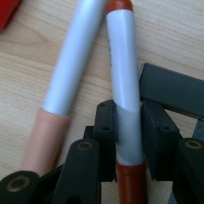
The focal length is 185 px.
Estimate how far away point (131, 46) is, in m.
0.08
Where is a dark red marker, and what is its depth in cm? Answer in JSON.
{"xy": [125, 76], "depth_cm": 8.2}
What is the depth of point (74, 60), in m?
0.10
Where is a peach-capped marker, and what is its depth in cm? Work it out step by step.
Position in the image: (69, 71)
Endpoints: (51, 80), (76, 89)
Span in the image = sqrt((76 - 51)^2 + (89 - 80)^2) = 27 px
Real span ≈ 1.5 cm
Depth = focal length * real span / span in the image = 185 * 1.5 / 27 = 10.3 cm
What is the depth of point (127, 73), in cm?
8.2
